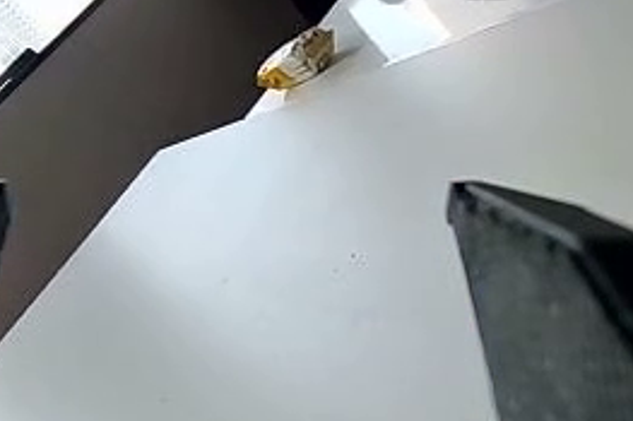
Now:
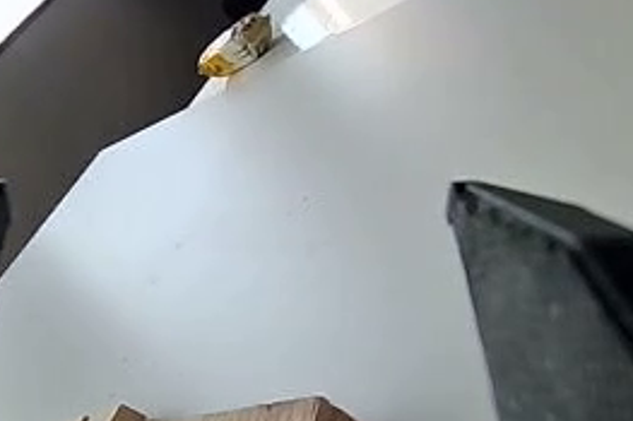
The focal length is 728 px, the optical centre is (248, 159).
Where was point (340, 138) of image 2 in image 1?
[396, 187]
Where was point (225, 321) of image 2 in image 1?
[265, 379]
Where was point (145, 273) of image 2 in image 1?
[192, 302]
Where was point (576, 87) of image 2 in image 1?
out of view
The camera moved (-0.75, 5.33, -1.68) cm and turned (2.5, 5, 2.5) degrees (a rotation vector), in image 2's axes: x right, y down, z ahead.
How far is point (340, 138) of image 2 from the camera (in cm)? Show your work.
In image 1: (396, 187)
Lens distortion: small
Corrected for the turn = (396, 187) rotated by (-2.5, -5, -2.5) degrees = (333, 213)
Shift in y = 213 − 138 = 75 px
Pixels from centre = 213 − 159 = 54 px
Depth = (focal length × move down − pixels from centre × move ahead) ÷ shift = (728 × 5.33 − 54 × (-1.68)) ÷ 75 = (3880.24 − (-90.72)) ÷ 75 = 3970.96 ÷ 75 = 52.9 cm
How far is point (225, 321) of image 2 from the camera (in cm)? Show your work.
In image 1: (265, 379)
Lens distortion: small
Corrected for the turn = (265, 379) rotated by (-2.5, -5, -2.5) degrees = (212, 415)
Shift in y = 415 − 321 = 94 px
Pixels from centre = 415 − 159 = 256 px
Depth = (focal length × move down − pixels from centre × move ahead) ÷ shift = (728 × 5.33 − 256 × (-1.68)) ÷ 94 = (3880.24 − (-430.08)) ÷ 94 = 4310.32 ÷ 94 = 45.9 cm
